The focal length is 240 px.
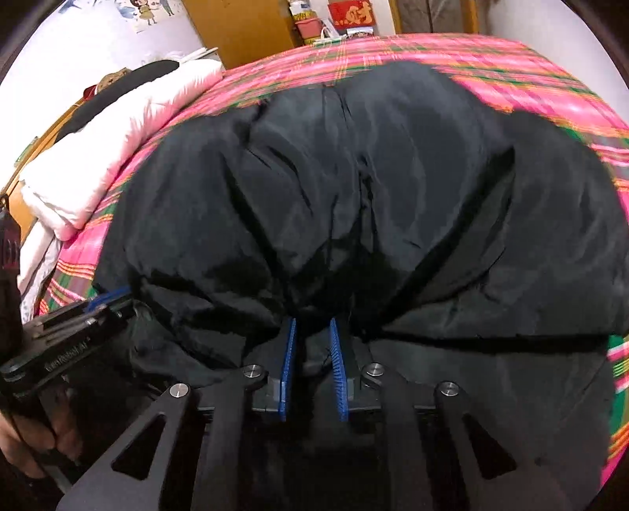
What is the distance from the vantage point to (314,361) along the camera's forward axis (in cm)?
10.0

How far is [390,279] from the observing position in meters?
0.101

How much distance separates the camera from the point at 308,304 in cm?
11.0

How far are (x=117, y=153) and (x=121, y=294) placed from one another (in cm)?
64.5

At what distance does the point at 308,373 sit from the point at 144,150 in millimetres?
760

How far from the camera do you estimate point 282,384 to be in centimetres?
7.0

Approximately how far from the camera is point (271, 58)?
73.3 cm

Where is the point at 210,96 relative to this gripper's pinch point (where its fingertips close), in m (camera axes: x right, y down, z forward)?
(-0.354, -0.615, 0.502)

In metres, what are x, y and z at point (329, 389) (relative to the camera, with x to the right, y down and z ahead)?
(0.007, 0.054, 0.094)

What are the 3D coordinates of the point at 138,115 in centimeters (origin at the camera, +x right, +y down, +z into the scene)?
(-55.1, -47.0, 50.6)

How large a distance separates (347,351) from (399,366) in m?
0.030

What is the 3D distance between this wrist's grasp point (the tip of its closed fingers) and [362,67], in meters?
0.531

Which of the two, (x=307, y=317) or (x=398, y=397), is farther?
(x=307, y=317)

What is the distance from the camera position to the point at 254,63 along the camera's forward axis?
2.542 feet

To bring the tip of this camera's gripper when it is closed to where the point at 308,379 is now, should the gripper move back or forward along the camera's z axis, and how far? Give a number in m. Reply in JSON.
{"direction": "back", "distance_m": 0.030}

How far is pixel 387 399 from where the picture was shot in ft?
0.200

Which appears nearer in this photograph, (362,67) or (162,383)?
(162,383)

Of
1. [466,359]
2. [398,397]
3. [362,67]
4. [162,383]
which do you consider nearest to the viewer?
[398,397]

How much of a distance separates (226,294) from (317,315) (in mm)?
46

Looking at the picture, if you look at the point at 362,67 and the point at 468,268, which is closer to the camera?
the point at 468,268

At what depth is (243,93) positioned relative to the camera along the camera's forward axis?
481mm

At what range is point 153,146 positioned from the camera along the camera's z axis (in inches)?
20.17

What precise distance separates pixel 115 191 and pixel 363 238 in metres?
0.643

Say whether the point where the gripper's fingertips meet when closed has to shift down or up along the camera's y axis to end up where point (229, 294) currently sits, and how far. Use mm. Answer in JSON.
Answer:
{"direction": "up", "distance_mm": 22}

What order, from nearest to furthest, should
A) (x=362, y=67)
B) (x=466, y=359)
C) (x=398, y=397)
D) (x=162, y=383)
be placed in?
(x=398, y=397) < (x=466, y=359) < (x=162, y=383) < (x=362, y=67)

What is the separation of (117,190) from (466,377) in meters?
0.696

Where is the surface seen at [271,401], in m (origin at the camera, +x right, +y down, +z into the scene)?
(-0.012, 0.041, 0.064)
